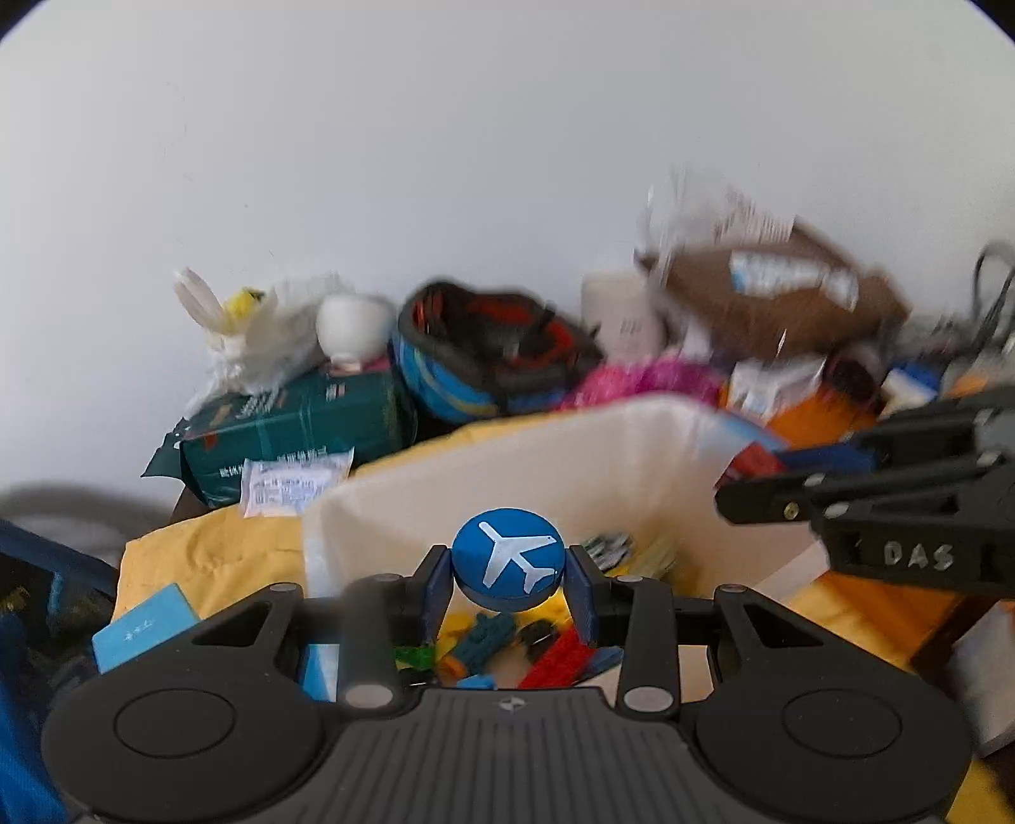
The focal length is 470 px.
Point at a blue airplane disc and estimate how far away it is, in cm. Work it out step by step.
Location: (508, 558)
Endpoints: (452, 560), (565, 560)
Size in the image = 565 - 452 = 113 px
True size: about 3.2 cm
Distance from the camera = focal length * true size / size in the image = 470 * 3.2 / 113 = 13.3 cm
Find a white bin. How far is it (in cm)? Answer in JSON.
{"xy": [571, 463], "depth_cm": 31.1}
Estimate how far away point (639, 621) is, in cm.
8.2
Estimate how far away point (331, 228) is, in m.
0.52
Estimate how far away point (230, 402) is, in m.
0.49
